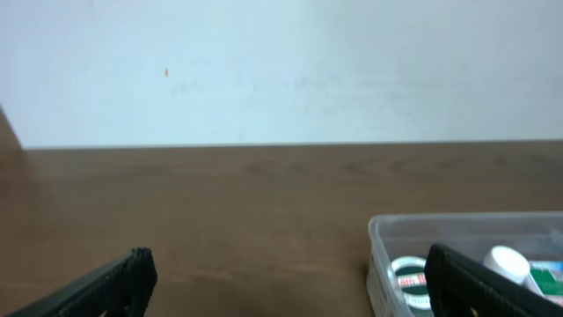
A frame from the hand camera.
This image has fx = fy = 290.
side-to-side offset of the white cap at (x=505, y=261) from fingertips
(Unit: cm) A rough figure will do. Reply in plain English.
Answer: Taken left-right from the claw, the white cap at (x=505, y=261) is located 19 centimeters right.
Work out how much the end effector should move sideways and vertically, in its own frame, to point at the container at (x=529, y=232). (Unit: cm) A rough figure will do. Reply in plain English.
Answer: To center the container at (x=529, y=232) on the tool axis, the gripper moves 29 centimeters right and 15 centimeters down.
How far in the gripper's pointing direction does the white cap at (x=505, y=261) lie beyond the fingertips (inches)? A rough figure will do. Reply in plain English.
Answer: Measured along the approach axis, the fingertips are short of the white cap at (x=505, y=261) by 4 inches.
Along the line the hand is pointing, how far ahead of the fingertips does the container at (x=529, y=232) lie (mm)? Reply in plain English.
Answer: The approach depth from the fingertips to the container at (x=529, y=232) is about 193 millimeters.
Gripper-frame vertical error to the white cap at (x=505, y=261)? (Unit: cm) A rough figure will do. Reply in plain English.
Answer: The up/down move of the end effector in its own frame that lines it up with the white cap at (x=505, y=261) is 11 centimeters down.
